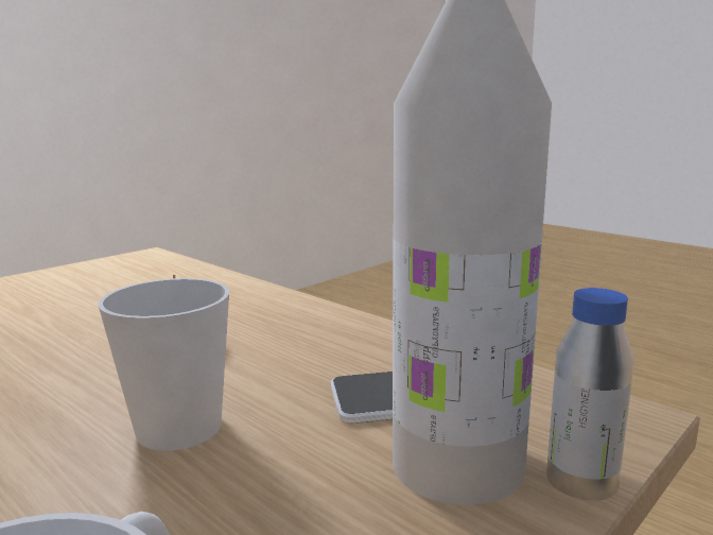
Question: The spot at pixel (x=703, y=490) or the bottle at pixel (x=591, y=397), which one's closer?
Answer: bottle at pixel (x=591, y=397)

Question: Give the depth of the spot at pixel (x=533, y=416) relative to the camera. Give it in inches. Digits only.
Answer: 18.2

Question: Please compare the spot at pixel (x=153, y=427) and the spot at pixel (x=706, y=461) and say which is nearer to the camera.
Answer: spot at pixel (x=153, y=427)

